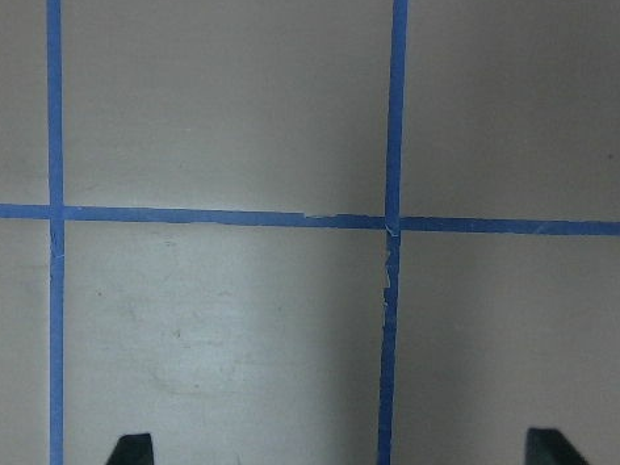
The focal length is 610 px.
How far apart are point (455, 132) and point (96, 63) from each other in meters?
0.255

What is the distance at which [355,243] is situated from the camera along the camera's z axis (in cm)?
43.5

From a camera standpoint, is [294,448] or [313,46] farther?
[294,448]

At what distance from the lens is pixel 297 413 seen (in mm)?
446

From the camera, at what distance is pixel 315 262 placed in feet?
1.429

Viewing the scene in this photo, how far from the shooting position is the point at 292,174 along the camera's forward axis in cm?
42.9

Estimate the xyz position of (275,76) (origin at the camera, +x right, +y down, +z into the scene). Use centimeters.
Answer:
(-2.4, -10.8, 42.2)

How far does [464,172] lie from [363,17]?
0.421ft

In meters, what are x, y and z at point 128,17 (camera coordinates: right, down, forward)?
(-0.126, -0.149, 0.417)

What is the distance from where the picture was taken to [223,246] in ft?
1.422

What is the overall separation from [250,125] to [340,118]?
2.50 inches

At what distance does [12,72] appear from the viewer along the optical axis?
420mm

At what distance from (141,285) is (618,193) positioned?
343mm

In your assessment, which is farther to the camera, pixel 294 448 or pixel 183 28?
pixel 294 448

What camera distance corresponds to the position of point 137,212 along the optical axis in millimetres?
430

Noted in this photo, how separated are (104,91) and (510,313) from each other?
0.328 metres

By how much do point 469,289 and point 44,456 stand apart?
336 millimetres

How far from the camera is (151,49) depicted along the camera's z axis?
1.376 ft

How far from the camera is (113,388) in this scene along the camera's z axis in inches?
17.44

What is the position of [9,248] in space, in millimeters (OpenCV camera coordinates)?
(-216, 12, 432)

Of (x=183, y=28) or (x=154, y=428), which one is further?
(x=154, y=428)
